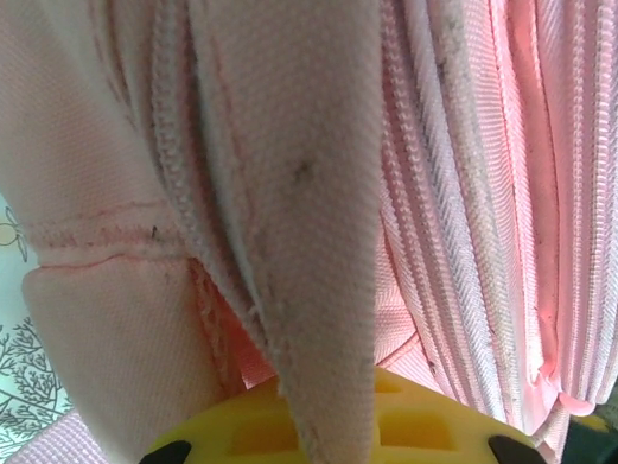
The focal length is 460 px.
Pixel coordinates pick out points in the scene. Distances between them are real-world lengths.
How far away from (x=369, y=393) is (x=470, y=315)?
0.053m

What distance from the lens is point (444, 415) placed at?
0.069 m

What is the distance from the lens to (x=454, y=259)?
0.318 ft

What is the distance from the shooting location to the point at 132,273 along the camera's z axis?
79 mm

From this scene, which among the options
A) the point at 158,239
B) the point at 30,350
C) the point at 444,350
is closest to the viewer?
the point at 158,239

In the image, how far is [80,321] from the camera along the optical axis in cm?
8.6

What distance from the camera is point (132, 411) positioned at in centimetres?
8.7

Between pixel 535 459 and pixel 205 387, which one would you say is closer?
pixel 535 459

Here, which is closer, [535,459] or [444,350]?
[535,459]

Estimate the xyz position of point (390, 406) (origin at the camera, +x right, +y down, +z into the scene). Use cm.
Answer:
(1.3, 2.7, 7.3)

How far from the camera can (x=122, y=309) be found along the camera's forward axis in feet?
0.266

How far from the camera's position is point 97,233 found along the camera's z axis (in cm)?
8.2

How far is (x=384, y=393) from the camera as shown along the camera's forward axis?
7.7 centimetres

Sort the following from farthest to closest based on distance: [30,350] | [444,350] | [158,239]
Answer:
[30,350] > [444,350] > [158,239]

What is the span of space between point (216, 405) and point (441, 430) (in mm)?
39

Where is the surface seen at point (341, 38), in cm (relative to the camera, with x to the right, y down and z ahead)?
(0.4, -2.2, 5.1)

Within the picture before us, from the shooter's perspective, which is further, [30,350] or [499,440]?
[30,350]

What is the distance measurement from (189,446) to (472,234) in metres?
0.069

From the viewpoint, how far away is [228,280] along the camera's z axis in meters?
0.065

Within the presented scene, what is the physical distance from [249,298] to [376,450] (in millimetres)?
26

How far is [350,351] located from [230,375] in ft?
0.106

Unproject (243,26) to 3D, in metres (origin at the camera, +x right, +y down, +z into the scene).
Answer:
(-0.008, -0.024, 0.053)
